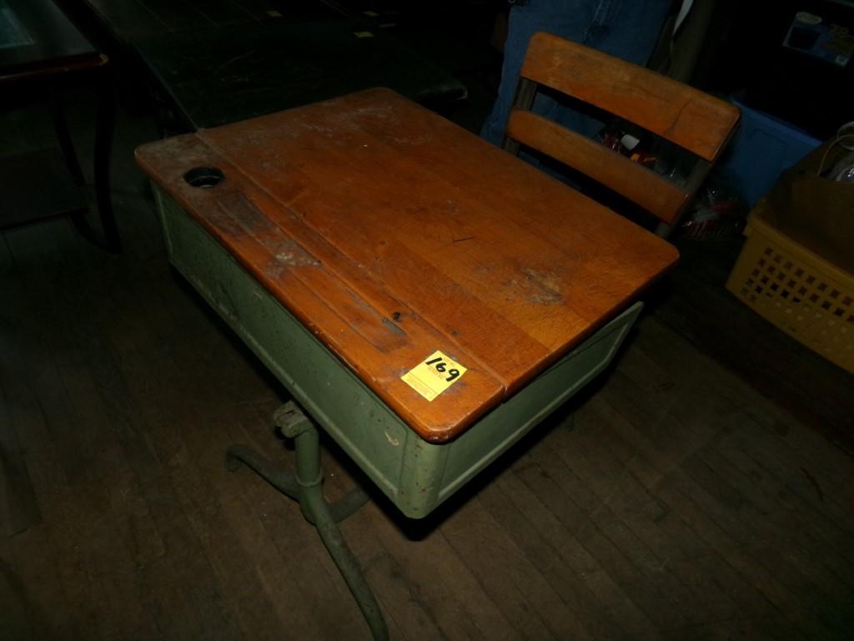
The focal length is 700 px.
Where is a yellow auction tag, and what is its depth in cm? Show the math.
Position in the image: (433, 376)
Edges: (407, 385), (461, 365)
Apparent size = sqrt((461 - 407)^2 + (385 - 365)^2) = 58 px
True size ≈ 5.8 cm
Depth = focal length * true size / apparent size = 700 * 5.8 / 58 = 70.0 cm
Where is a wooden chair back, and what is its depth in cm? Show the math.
Position in the image: (625, 103)
Edges: (519, 78), (714, 160)
Apparent size = sqrt((714 - 519)^2 + (160 - 78)^2) = 212 px
True size ≈ 32.4 cm
Depth = focal length * true size / apparent size = 700 * 32.4 / 212 = 107.0 cm
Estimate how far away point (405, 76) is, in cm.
159.1
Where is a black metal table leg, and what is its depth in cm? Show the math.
Position in the image: (100, 168)
Edges: (100, 67), (102, 248)
Apparent size = sqrt((102 - 100)^2 + (248 - 67)^2) = 181 px
True size ≈ 40.6 cm
Depth = focal length * true size / apparent size = 700 * 40.6 / 181 = 157.0 cm
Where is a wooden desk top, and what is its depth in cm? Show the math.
Position in the image: (410, 247)
Edges: (141, 148), (610, 315)
Apparent size = sqrt((610 - 141)^2 + (315 - 148)^2) = 498 px
True size ≈ 61.1 cm
Depth = focal length * true size / apparent size = 700 * 61.1 / 498 = 85.9 cm
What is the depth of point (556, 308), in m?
0.81
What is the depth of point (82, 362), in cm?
143.7
